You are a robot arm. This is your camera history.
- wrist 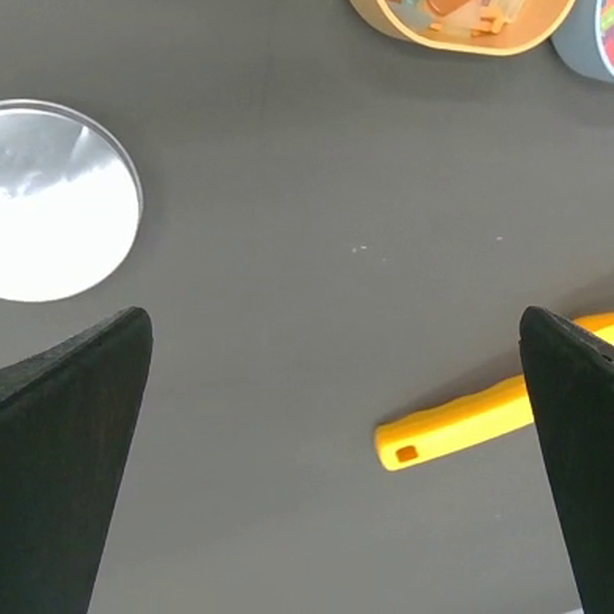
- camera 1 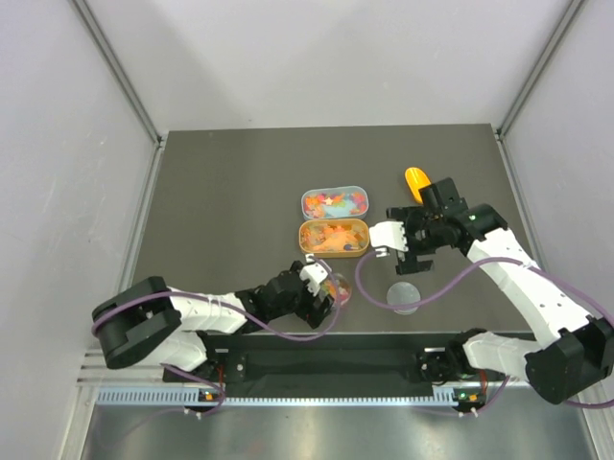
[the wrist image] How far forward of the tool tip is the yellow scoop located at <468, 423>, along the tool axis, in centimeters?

Approx. 7.0 cm.

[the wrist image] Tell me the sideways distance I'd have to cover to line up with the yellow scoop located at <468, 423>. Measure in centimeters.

7.4 cm to the right, roughly.

